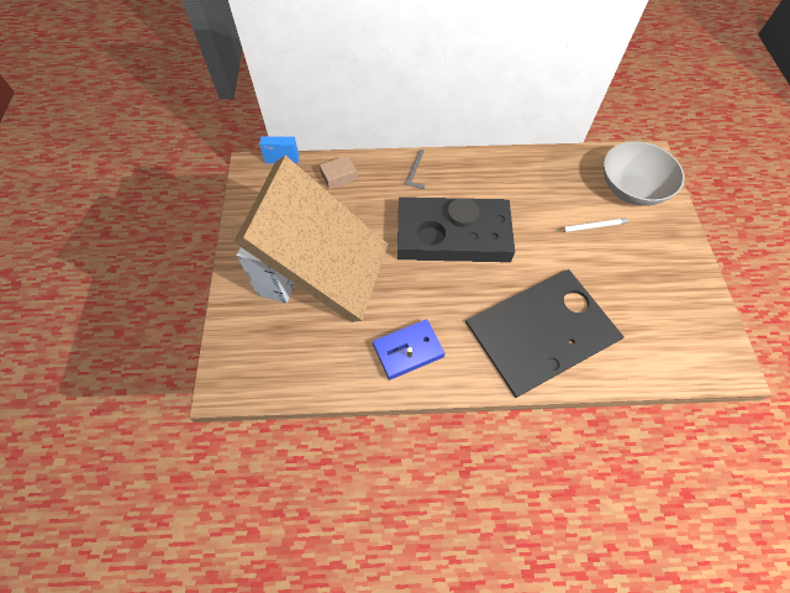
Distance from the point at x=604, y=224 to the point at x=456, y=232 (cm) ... 26.2
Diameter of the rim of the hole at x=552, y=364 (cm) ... 2.1
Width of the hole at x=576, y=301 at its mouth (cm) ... 3.9
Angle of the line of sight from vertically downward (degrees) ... 28
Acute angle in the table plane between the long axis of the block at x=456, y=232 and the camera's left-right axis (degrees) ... 1
